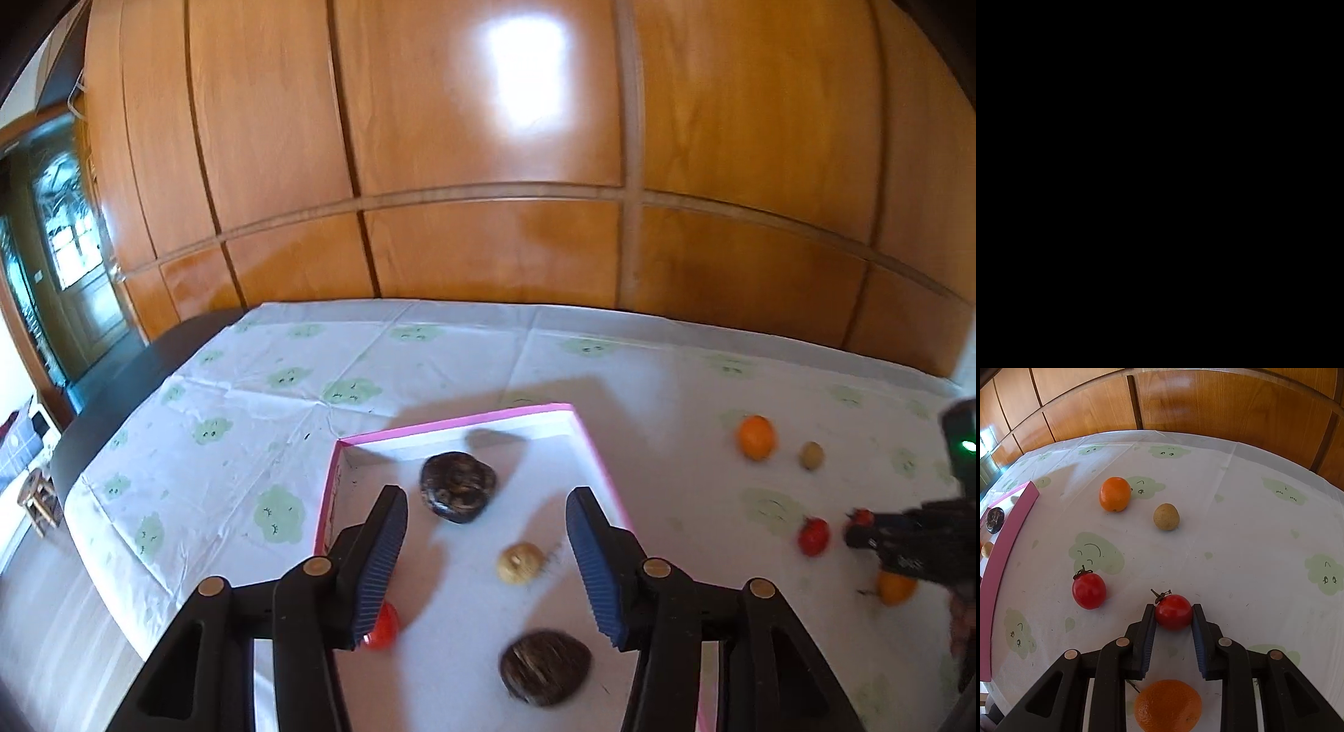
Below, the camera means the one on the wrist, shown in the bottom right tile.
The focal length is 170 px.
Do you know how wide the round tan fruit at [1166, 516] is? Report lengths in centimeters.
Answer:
~2.4 centimeters.
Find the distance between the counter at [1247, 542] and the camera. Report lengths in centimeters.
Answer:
~14.9 centimeters.
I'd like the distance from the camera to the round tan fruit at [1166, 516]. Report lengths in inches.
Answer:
~5.7 inches.
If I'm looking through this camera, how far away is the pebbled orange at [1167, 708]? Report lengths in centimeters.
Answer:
~6.7 centimeters.
